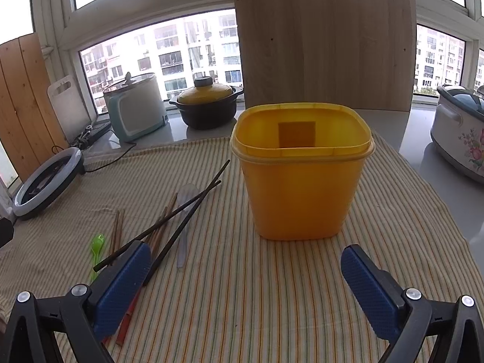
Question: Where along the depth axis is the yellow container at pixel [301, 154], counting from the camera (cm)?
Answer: Approximately 18.9cm.

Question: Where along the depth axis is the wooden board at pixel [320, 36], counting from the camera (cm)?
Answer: Approximately 51.4cm.

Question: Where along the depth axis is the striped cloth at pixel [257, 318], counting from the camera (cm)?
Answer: Approximately 20.7cm.

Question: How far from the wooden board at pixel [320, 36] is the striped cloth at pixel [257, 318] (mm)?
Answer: Approximately 636mm.

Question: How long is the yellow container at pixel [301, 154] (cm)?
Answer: Approximately 17.2cm.

